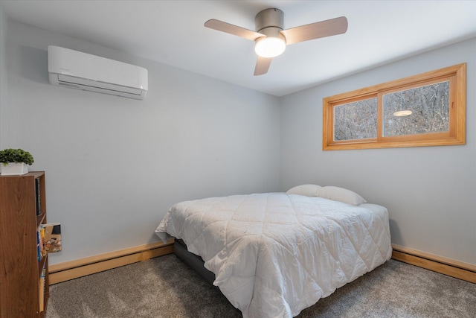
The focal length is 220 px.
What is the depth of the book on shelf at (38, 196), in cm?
150.8
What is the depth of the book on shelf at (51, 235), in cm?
163.0
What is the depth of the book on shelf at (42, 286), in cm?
147.0
